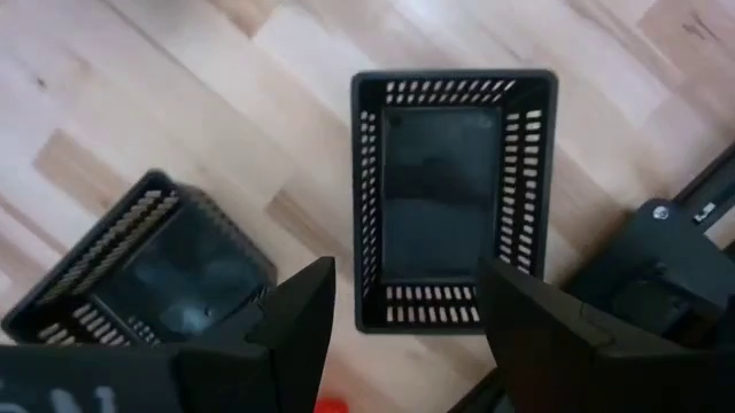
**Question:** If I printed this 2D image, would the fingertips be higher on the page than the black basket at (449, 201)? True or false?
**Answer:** False.

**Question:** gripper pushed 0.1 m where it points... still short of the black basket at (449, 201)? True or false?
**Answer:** True.

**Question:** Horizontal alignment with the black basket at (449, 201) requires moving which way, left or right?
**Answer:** Right.

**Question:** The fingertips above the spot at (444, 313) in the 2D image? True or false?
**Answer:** True.

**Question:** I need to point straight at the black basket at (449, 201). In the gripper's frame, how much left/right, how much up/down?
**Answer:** 0.047 m right, 0.036 m down.

